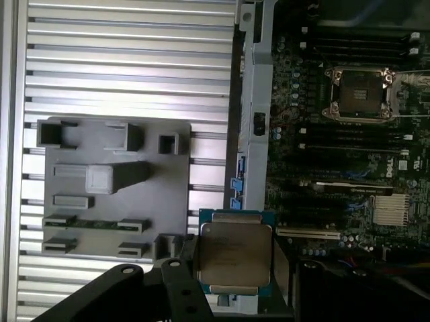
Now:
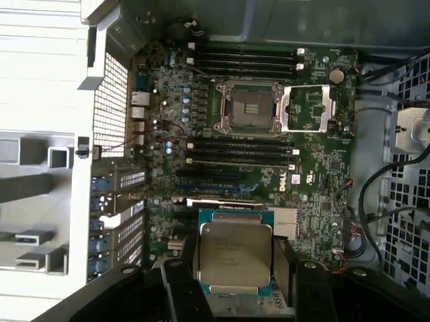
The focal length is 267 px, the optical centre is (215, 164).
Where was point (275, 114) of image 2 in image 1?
[384, 99]
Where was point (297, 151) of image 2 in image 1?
[410, 137]
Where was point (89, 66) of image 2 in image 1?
[255, 41]
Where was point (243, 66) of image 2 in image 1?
[352, 51]
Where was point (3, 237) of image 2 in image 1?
[102, 225]
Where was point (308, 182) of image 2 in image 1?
[415, 168]
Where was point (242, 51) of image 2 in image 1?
[351, 36]
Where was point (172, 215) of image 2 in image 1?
[278, 202]
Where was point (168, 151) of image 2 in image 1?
[278, 136]
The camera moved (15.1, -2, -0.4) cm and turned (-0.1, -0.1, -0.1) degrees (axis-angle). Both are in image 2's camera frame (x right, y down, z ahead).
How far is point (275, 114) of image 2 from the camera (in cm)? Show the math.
Same point in image 1: (384, 99)
Lens distortion: small
With the camera's turn undone = (384, 99) rotated by (0.1, 0.1, 0.1) degrees = (385, 99)
Shift in x = 385 - 275 = 110 px
Pixels from centre = 385 - 215 = 170 px
Depth = (focal length × move right - pixels from centre × move ahead) / shift = (267 × 15.1 - 170 × (-0.4)) / 110 = (4031.7 - (-68)) / 110 = 4099.7 / 110 = 37.3 cm
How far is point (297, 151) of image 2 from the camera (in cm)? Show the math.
Same point in image 1: (410, 137)
Lens distortion: small
With the camera's turn undone = (410, 137) rotated by (0.1, 0.1, 0.1) degrees = (411, 137)
Shift in x = 411 - 297 = 114 px
Pixels from centre = 411 - 215 = 196 px
Depth = (focal length × move right - pixels from centre × move ahead) / shift = (267 × 15.1 - 196 × (-0.4)) / 114 = (4031.7 - (-78.4)) / 114 = 4110.1 / 114 = 36.1 cm
